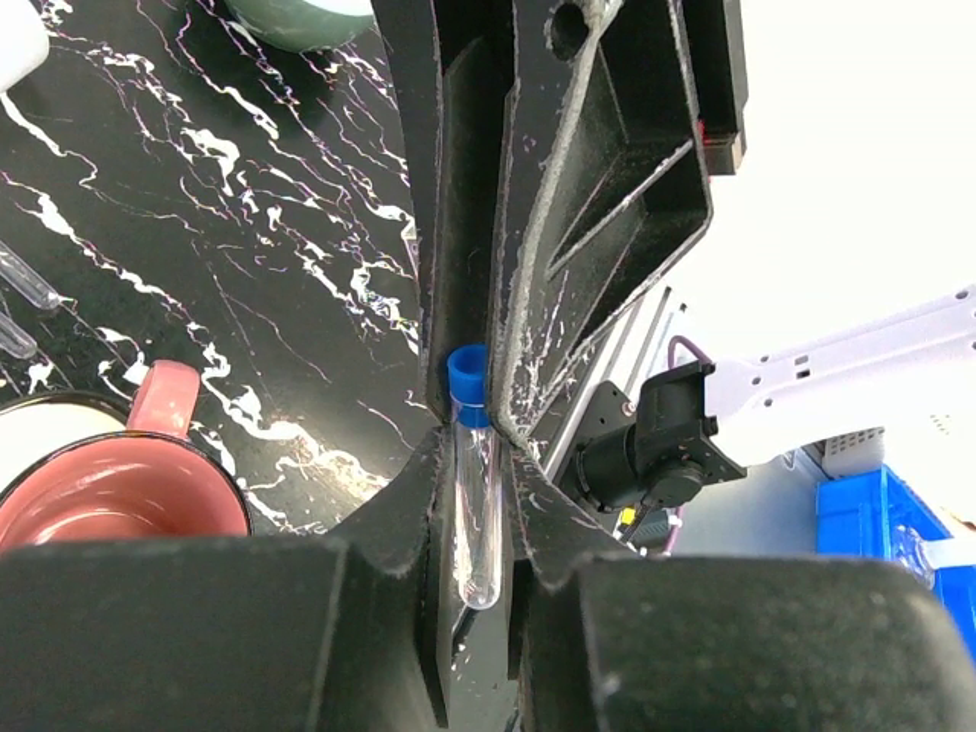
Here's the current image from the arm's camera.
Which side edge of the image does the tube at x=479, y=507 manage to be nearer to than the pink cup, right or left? right
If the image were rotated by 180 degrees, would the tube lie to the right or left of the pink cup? left
